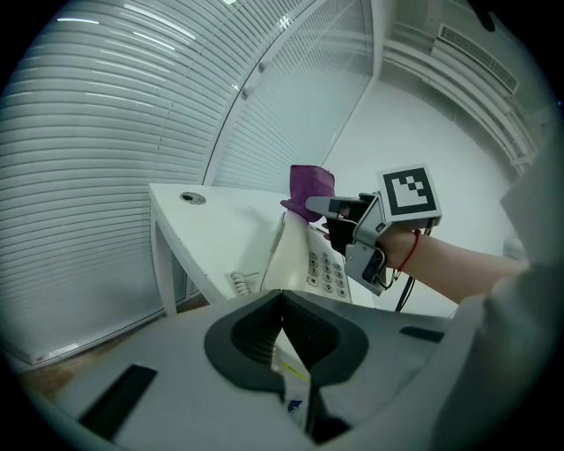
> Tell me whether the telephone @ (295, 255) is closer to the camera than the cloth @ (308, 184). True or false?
true
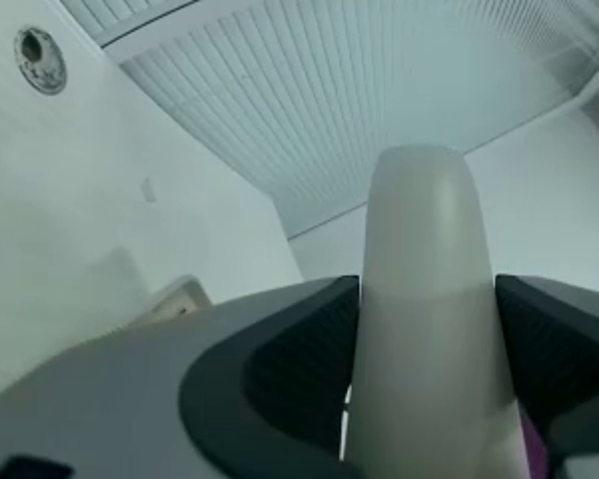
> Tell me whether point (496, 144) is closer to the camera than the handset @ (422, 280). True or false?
false
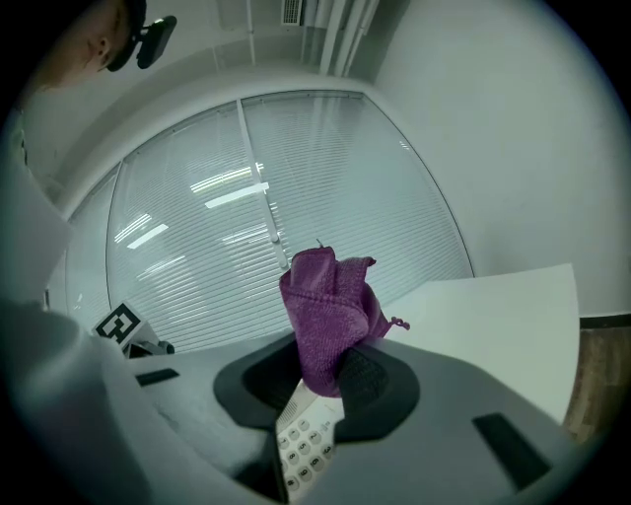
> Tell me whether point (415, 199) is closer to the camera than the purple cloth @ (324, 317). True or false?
false
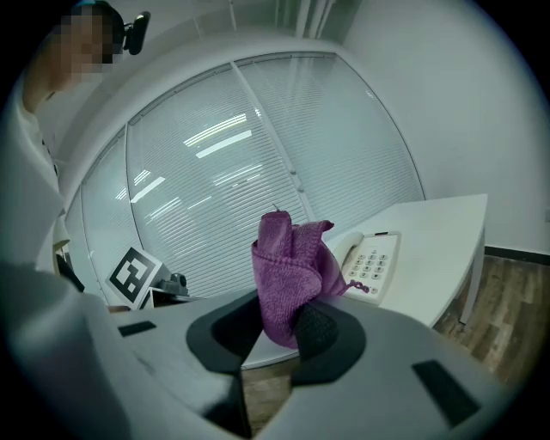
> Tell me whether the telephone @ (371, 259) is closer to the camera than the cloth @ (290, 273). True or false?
false
